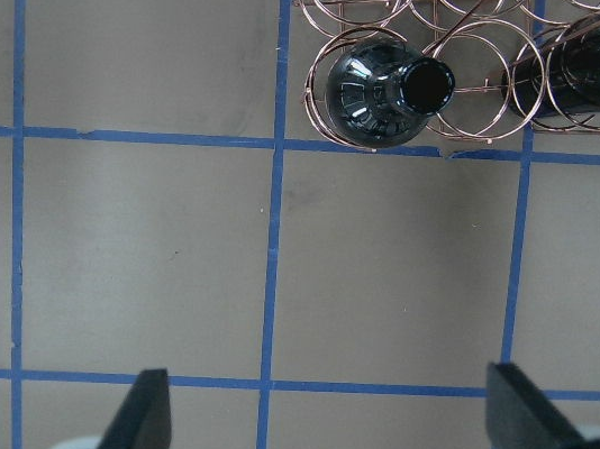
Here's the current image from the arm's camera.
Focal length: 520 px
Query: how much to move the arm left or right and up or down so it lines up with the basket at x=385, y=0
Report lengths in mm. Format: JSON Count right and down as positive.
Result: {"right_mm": 79, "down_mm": -198}
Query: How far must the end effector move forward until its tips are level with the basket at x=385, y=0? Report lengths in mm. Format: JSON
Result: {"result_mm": 337}
